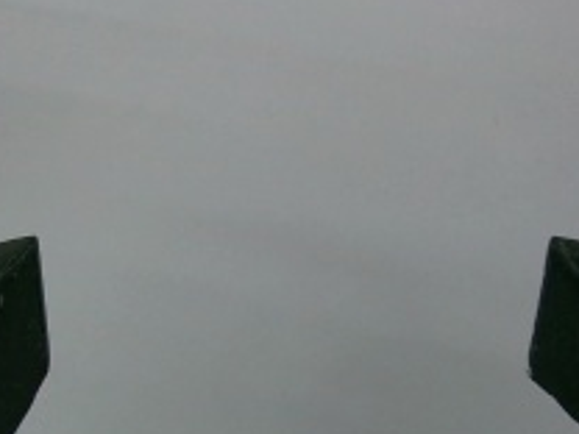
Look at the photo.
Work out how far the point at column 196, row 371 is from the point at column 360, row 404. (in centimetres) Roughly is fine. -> Approx. 5 centimetres
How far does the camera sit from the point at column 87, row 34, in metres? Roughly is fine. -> Approx. 0.29 metres
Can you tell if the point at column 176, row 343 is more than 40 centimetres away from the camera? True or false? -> False
